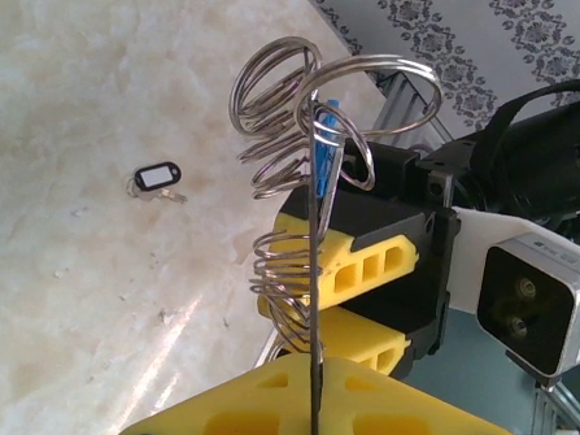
<question>the camera and point x=187, y=212 less than 900 millimetres apart? Reply YES or NO.</question>
<answer>YES.</answer>
<question>Tell me: point x=517, y=134 or point x=315, y=426, which is nearer the camera?</question>
<answer>Point x=315, y=426.</answer>
<question>Please identify which of point x=408, y=17 and point x=280, y=400 is nearest the camera.</question>
<answer>Point x=280, y=400.</answer>
<question>Need depth of point x=414, y=403 from the camera. (in millimeters) No need to be exact.</question>
<answer>~74 millimetres.</answer>
<question>what is distance of point x=437, y=127 to the camera
(in millimeters) No need to be exact.</question>
<answer>~827 millimetres.</answer>
<question>I'm wondering how far point x=517, y=134 is from point x=315, y=426. (in millimeters) No need to be exact.</question>
<answer>~239 millimetres.</answer>
